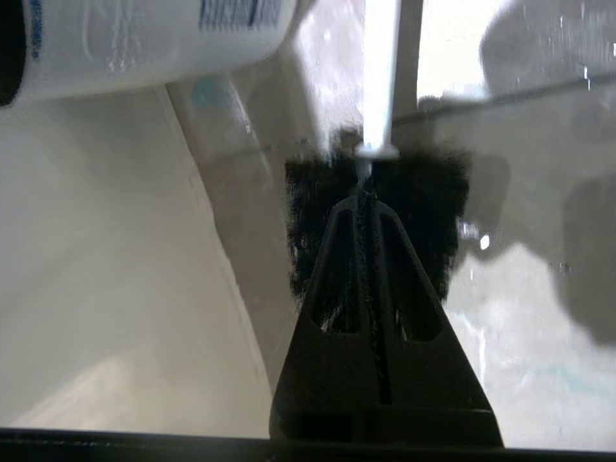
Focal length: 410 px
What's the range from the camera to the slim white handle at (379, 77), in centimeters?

19.6 cm

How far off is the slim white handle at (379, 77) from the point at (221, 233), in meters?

0.143 m

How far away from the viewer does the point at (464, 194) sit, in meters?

0.200 m

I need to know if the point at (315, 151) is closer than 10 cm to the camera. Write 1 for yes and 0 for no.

0

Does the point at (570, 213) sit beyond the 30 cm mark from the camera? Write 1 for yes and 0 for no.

0

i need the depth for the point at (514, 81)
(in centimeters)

17.3 cm

